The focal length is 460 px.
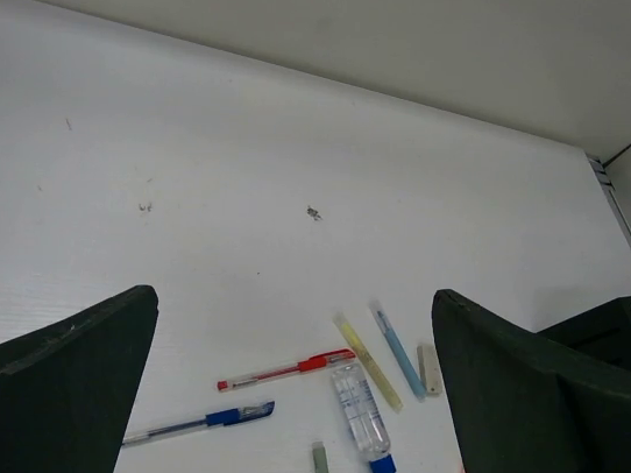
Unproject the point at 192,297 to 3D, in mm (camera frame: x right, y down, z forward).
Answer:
(-124, 62, 457)

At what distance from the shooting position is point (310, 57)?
2.243ft

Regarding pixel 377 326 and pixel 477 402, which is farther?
pixel 377 326

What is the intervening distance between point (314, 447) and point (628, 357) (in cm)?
35.9

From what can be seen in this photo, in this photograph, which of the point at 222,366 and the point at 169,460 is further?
the point at 222,366

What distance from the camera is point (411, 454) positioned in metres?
0.46

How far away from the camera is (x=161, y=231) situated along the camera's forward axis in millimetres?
480

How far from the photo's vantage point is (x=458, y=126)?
2.589ft

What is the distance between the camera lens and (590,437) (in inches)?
2.59

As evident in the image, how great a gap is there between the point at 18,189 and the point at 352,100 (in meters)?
0.47

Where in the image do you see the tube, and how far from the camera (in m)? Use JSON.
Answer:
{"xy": [362, 417], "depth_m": 0.445}

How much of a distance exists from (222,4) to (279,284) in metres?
0.38

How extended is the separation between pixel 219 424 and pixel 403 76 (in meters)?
0.58

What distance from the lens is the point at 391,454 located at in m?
0.45

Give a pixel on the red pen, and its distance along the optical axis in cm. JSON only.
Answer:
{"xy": [290, 369], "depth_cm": 45.2}

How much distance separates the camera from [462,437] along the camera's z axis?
0.12 meters

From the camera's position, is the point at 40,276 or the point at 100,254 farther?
the point at 100,254

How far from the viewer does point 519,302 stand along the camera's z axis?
2.069 feet

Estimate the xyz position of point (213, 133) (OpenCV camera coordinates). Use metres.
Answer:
(-0.129, -0.130, 0.575)
